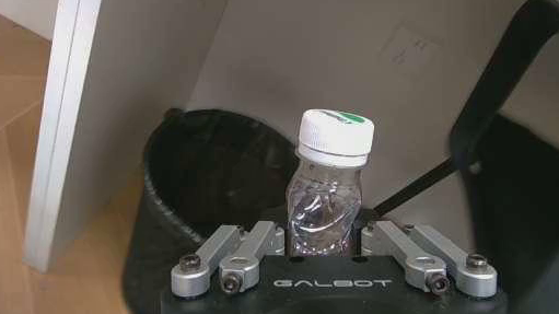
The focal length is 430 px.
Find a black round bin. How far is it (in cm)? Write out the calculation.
Location: (220, 166)
Edges: (127, 259), (262, 123)
Size in pixels = √((262 - 127)² + (259 - 123)²) = 192 px
Actual size ≈ 25.2 cm
Depth = focal length × actual size / size in pixels = 430 × 25.2 / 192 = 56.4 cm
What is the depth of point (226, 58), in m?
0.857
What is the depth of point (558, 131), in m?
0.826
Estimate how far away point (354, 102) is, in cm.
85.7
